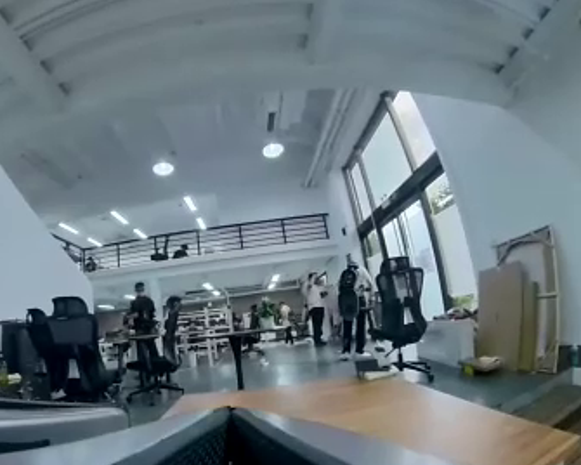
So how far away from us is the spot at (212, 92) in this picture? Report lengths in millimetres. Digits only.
1749
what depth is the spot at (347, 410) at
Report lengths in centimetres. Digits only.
73.7
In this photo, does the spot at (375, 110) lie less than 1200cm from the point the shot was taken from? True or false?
True
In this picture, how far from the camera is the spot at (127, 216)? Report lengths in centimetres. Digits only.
615.5
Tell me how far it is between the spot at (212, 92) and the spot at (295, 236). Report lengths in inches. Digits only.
217.4
